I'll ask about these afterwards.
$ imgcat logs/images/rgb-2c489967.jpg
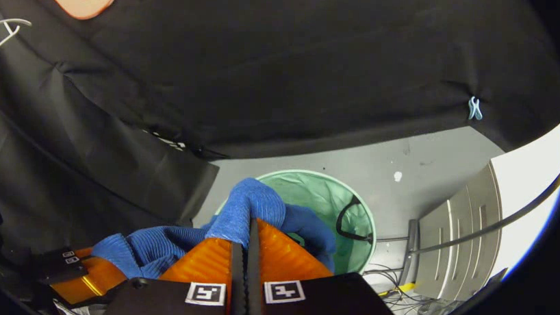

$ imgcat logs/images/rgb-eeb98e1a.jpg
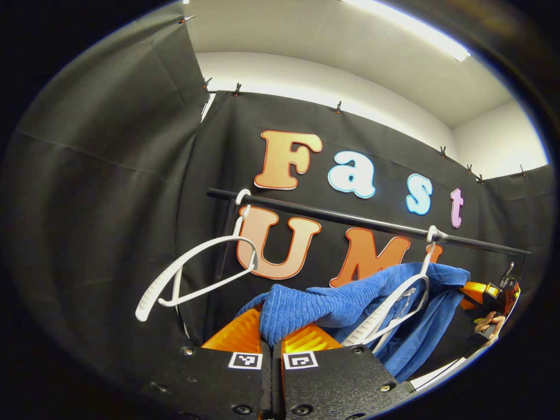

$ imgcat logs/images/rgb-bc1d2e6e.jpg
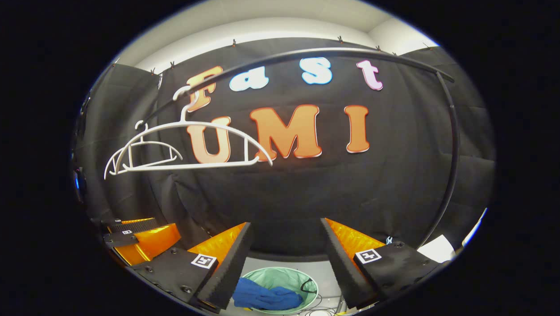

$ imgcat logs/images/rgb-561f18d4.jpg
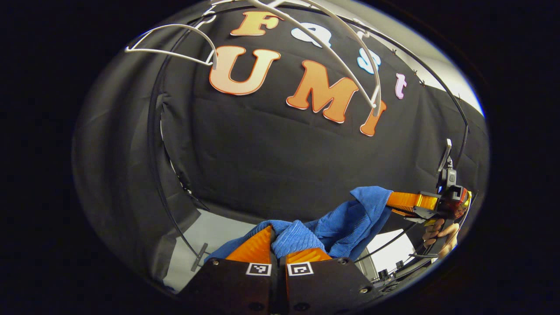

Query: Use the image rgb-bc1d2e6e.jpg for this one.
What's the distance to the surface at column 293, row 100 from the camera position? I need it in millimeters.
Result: 734 millimeters
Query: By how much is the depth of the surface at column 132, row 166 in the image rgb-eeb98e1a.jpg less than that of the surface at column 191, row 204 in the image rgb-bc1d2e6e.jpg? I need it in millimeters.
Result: 386 millimeters
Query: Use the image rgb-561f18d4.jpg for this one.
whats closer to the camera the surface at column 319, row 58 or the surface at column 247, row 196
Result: the surface at column 319, row 58
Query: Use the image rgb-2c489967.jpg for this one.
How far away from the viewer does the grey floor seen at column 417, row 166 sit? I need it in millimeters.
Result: 1001 millimeters
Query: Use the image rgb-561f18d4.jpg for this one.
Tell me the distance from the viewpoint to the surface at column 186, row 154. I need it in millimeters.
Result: 747 millimeters
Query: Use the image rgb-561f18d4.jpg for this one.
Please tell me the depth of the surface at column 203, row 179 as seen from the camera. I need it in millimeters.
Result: 860 millimeters
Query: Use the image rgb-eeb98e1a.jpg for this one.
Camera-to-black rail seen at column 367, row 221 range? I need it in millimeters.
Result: 273 millimeters
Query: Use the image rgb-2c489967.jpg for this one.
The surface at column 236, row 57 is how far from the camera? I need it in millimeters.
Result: 631 millimeters
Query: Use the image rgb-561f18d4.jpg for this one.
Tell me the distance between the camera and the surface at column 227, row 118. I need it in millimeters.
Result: 656 millimeters
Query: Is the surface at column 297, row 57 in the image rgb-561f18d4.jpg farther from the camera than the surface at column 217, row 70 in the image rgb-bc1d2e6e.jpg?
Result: nope
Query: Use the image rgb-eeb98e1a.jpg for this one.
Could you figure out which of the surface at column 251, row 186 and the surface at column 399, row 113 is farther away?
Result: the surface at column 399, row 113
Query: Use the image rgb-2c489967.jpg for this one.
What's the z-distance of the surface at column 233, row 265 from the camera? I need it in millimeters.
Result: 94 millimeters
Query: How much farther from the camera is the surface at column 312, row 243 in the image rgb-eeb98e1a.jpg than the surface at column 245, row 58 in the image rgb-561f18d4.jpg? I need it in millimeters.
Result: 256 millimeters
